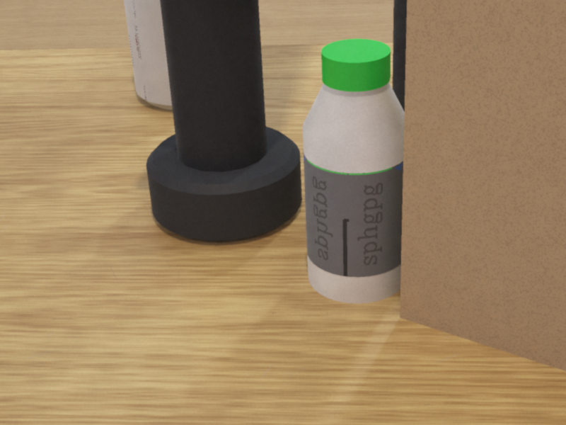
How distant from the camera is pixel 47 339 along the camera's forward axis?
0.419 m

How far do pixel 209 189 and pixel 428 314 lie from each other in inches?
5.16

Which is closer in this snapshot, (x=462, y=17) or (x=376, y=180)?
(x=462, y=17)

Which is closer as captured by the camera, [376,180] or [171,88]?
[376,180]

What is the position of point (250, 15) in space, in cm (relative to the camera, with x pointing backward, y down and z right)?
(-44.9, -9.7, -1.6)

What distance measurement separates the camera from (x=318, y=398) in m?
0.376

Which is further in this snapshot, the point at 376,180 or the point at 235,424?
the point at 376,180

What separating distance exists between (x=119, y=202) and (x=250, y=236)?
0.301ft

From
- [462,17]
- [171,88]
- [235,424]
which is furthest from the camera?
[171,88]

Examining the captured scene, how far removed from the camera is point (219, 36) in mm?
444

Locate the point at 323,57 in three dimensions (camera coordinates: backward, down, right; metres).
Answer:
(-0.392, -0.066, 0.017)

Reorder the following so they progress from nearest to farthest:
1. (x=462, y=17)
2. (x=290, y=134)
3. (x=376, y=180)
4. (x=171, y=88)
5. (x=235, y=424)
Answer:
(x=462, y=17)
(x=235, y=424)
(x=376, y=180)
(x=171, y=88)
(x=290, y=134)

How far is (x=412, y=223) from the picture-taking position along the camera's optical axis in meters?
0.393

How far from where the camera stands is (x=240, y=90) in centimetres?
46.2

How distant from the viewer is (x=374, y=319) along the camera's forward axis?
0.421m

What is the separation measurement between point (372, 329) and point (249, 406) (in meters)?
0.073

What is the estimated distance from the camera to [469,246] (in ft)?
1.254

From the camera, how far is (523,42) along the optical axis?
330mm

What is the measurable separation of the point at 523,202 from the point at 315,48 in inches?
16.00

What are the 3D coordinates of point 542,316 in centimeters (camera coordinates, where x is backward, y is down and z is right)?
(-37.8, 4.3, 10.7)

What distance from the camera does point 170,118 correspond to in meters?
0.630

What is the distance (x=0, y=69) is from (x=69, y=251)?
11.88 inches

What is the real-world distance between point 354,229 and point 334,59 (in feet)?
0.253
